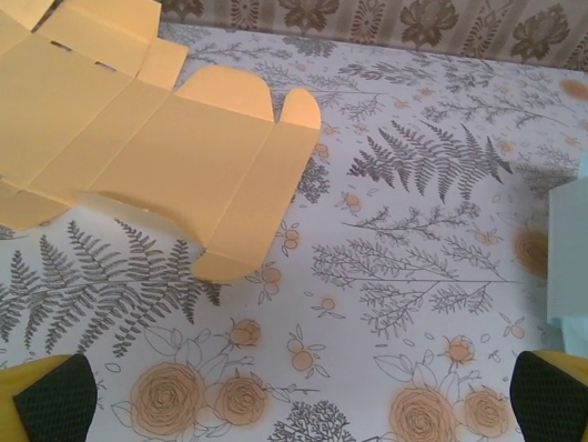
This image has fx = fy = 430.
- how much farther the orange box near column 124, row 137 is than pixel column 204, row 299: 2.8 in
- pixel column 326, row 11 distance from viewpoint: 19.3 in
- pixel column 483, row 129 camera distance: 16.7 in
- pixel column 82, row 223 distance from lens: 11.8 in
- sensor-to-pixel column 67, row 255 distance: 11.2 in
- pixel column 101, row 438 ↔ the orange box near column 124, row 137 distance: 8.8 in
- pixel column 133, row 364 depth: 9.8 in
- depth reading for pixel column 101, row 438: 8.9 in
